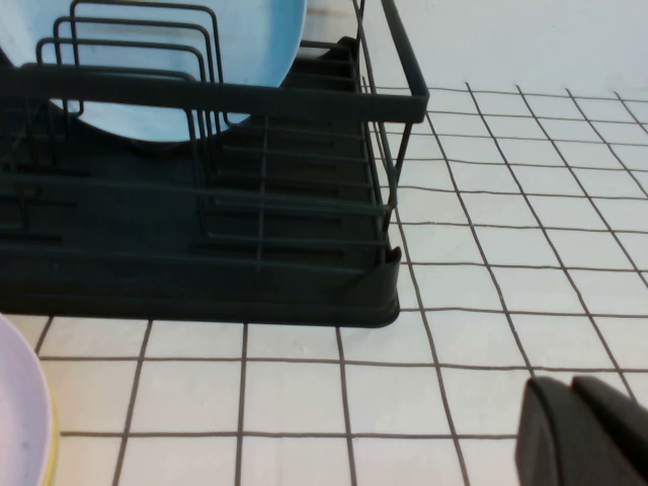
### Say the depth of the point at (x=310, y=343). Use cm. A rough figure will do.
About 34 centimeters.

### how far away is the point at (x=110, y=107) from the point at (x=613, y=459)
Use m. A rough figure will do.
Close to 0.38 meters.

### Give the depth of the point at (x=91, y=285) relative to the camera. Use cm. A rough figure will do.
It's about 35 centimeters away.

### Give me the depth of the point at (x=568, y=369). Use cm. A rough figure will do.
35 centimeters from the camera.

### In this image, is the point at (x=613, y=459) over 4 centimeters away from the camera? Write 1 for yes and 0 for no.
1

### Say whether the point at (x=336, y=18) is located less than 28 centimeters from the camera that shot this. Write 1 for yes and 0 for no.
0

